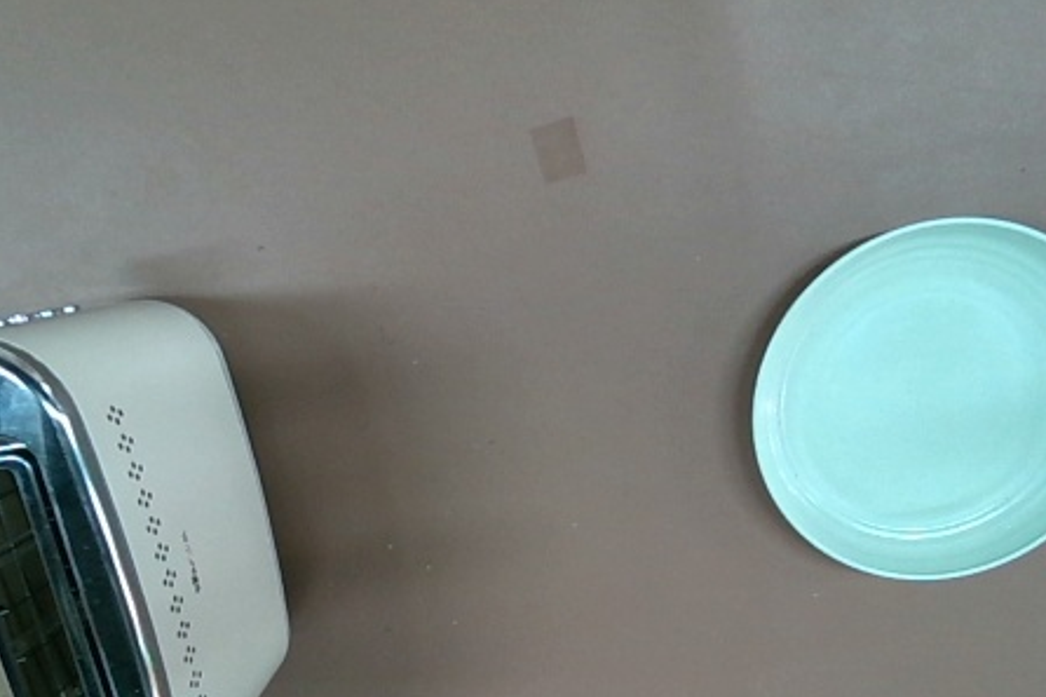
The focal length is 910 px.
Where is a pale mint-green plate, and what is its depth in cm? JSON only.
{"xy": [946, 386], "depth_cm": 50.2}
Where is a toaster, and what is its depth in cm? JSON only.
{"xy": [71, 440], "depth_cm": 37.1}
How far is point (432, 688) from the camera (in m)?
0.596
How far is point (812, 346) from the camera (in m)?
0.500
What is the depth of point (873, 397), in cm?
50.7
